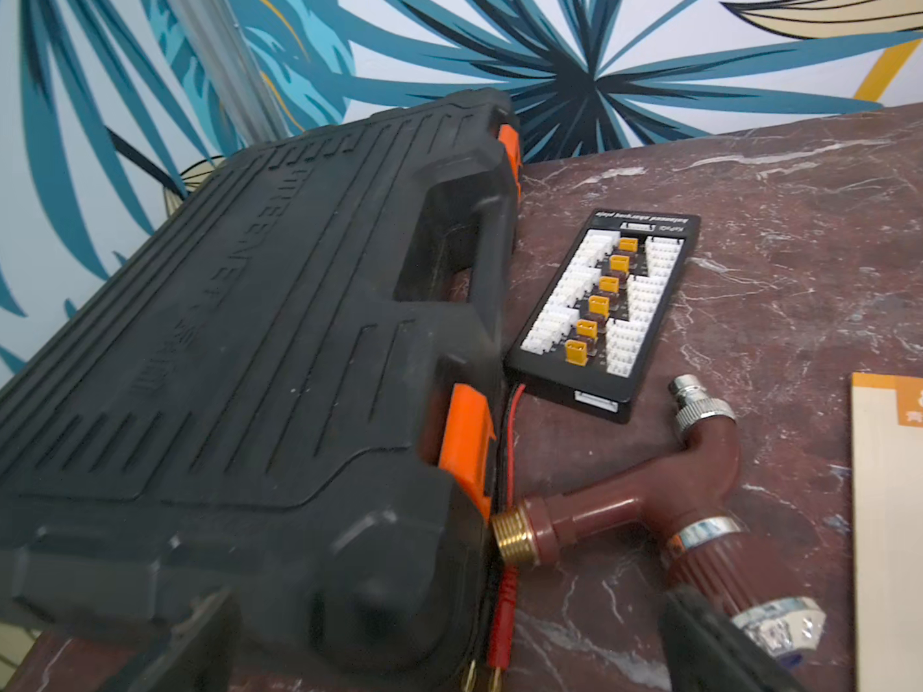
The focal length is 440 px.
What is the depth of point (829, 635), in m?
0.15
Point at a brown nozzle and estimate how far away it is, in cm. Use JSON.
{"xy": [666, 494], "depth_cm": 16.3}
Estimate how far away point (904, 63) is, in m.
0.32
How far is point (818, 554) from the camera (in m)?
0.16
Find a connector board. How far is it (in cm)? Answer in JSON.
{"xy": [580, 351], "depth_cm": 22.3}
